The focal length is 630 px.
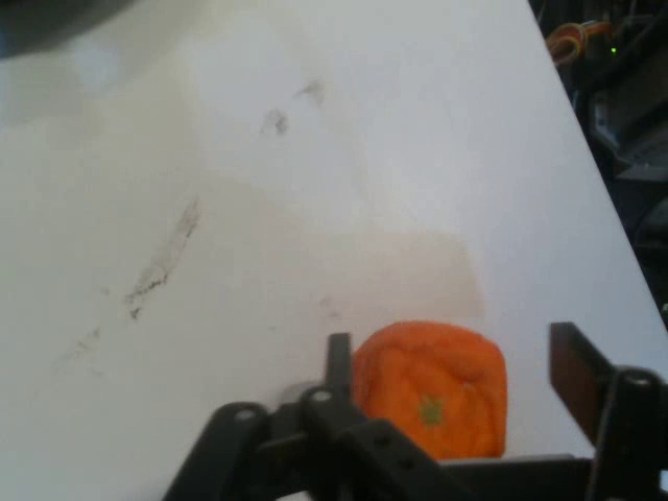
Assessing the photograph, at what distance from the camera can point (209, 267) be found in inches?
9.83

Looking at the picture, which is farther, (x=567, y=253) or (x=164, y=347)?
(x=567, y=253)

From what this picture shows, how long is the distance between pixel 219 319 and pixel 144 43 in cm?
12.1

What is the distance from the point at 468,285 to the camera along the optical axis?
0.861ft

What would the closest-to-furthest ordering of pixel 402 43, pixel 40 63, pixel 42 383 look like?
pixel 42 383 → pixel 40 63 → pixel 402 43

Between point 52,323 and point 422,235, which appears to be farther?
point 422,235

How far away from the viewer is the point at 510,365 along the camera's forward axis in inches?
10.08

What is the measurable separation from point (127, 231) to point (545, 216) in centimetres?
17.4

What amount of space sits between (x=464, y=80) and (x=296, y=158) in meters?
0.08

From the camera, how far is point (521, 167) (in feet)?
0.91

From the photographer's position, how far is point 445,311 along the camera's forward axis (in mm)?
258

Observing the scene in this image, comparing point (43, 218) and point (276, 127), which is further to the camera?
point (276, 127)

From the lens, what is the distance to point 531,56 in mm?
289

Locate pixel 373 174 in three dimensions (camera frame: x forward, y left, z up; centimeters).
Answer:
(26.7, -1.6, 3.2)

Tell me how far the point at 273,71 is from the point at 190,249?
0.09 m

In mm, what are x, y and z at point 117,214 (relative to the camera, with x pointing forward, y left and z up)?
(250, 85, 14)

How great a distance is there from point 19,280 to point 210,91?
10.6 cm

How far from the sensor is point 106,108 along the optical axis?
25.8 centimetres

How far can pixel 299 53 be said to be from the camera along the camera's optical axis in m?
0.27

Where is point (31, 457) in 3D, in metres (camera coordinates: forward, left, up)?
(0.228, 0.108, -0.075)

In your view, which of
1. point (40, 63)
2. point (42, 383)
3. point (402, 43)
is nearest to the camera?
point (42, 383)

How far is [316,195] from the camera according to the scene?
262mm

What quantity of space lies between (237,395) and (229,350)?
0.057 ft
